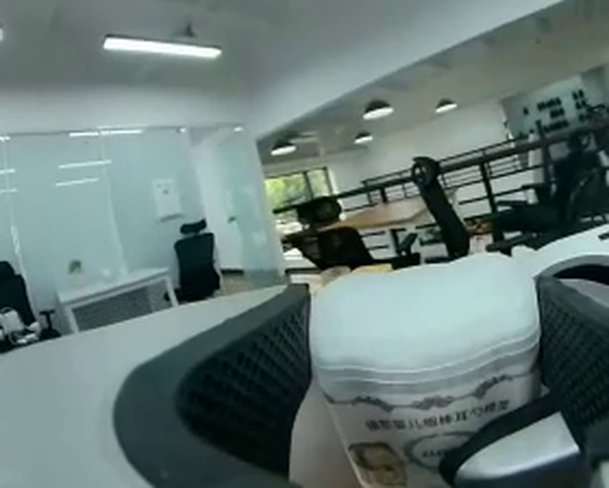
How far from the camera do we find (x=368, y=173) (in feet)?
18.437

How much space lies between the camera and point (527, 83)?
3518 millimetres

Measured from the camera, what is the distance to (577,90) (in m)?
3.131

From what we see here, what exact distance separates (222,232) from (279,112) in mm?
1989

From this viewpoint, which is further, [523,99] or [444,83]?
[444,83]

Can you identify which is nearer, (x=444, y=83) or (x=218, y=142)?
(x=444, y=83)

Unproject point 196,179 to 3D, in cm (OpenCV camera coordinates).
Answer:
(-135.7, -73.4, 422.6)

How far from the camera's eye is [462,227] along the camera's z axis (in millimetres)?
1699

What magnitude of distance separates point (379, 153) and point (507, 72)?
2.542 meters

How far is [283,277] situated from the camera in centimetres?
501.1

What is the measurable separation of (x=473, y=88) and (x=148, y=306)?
508.3 cm

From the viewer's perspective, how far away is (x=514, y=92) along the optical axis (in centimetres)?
369.1

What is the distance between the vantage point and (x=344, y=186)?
5.977 m

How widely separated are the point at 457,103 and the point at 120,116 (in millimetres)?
4604

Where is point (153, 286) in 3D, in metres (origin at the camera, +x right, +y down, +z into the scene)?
(-1.644, 0.514, 3.851)

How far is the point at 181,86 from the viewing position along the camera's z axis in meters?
4.090

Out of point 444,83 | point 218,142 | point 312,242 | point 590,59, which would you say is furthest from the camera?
point 218,142

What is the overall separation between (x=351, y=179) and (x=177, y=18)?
3773 millimetres

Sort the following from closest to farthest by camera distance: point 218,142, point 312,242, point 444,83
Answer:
point 312,242
point 444,83
point 218,142

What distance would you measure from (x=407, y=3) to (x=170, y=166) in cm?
332.5

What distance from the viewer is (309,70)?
3737 millimetres

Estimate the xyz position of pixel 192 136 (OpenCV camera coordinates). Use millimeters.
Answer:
(-1645, -1420, 4661)
